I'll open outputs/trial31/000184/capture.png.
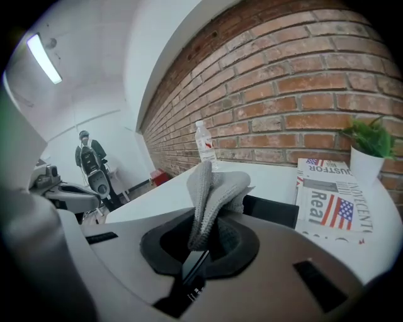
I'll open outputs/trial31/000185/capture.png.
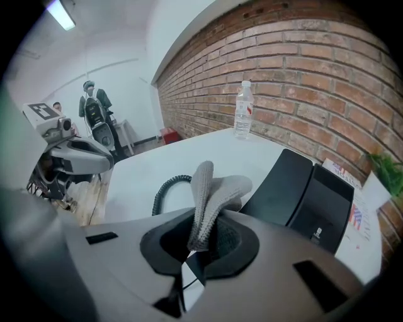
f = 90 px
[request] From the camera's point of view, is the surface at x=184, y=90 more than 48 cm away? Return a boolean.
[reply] true
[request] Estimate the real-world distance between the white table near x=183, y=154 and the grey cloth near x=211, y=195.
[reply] approx. 22.7 cm
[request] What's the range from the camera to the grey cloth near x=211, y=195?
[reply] approx. 9.7 cm
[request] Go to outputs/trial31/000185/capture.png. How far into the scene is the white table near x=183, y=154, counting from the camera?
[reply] approx. 30.5 cm
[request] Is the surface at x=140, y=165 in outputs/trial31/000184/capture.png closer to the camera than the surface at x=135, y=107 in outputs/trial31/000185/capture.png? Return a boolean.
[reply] false
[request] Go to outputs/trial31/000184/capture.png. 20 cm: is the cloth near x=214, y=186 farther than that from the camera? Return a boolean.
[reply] false
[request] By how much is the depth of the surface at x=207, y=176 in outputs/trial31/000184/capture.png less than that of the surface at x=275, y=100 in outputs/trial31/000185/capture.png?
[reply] 17.6 cm
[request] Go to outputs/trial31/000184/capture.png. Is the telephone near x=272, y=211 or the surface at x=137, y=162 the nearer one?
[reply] the telephone near x=272, y=211
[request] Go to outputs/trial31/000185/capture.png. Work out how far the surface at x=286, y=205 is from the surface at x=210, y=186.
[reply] approx. 8.5 cm
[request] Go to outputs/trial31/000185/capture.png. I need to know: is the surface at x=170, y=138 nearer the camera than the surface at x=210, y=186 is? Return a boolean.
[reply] false
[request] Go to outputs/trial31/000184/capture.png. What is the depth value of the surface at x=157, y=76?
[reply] approx. 52.8 cm
